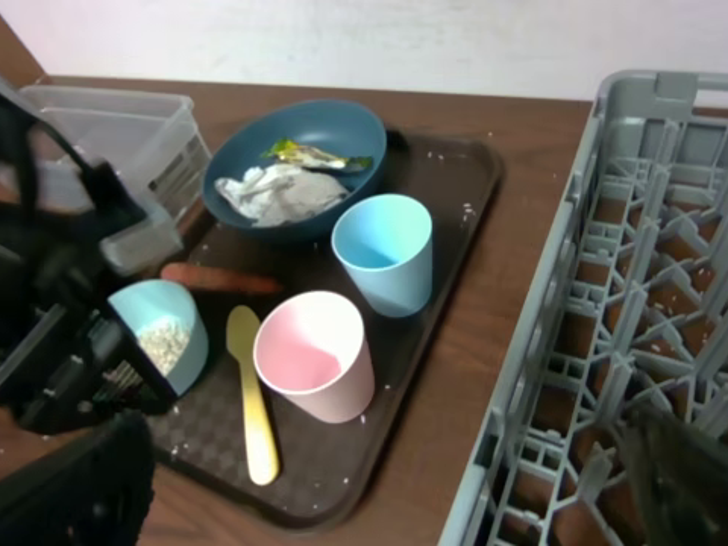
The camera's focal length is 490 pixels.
Along the optical axis, the spot at pixel (x=313, y=225) is offset behind the spot at pixel (x=566, y=213) by 5.3 in.
From where the picture was taken, the spot at pixel (x=467, y=61) is about 22.0 in away.
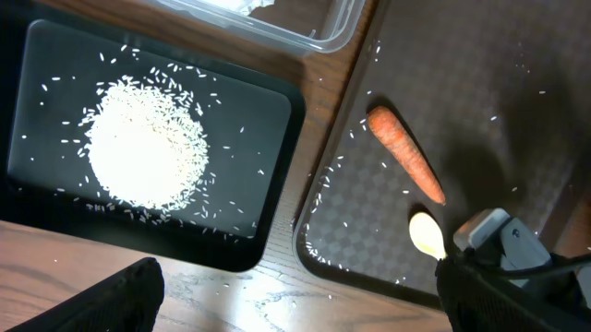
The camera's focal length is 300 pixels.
From where the picture was taken, the spot at pixel (x=150, y=236) is about 12.0 in away.
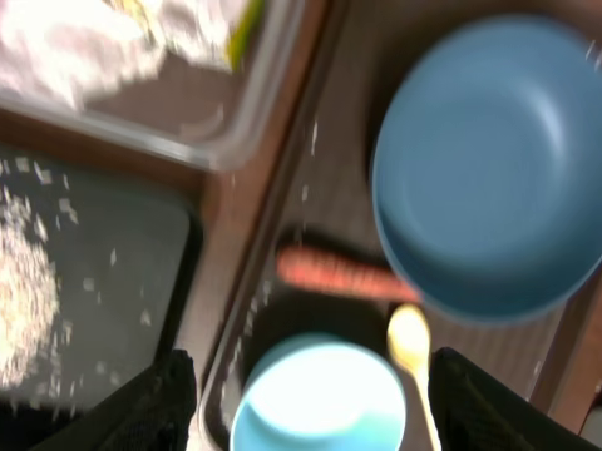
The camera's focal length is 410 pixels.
From where the picture was taken, the spot at pixel (x=29, y=178) is about 9.9 in away.
